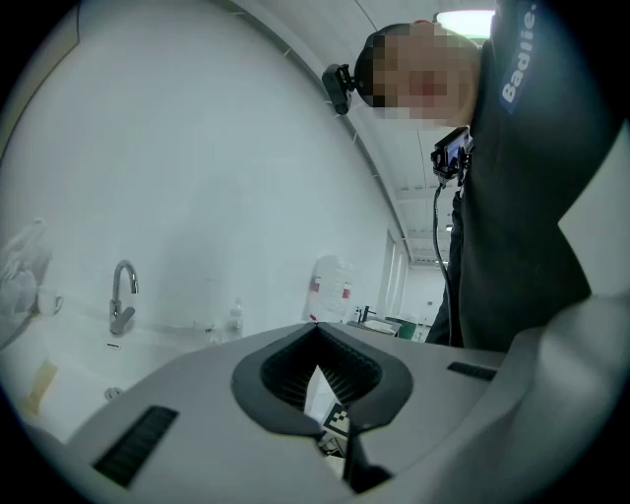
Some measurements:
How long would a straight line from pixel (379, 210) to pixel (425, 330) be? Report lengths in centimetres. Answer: ~381.7 cm
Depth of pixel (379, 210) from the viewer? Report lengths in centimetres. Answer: ~227.0 cm
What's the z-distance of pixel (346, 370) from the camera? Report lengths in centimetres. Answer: ~7.2 cm
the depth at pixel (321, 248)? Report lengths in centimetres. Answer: ~113.4 cm
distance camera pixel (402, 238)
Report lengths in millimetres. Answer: ~3645 mm
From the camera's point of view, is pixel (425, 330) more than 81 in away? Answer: yes
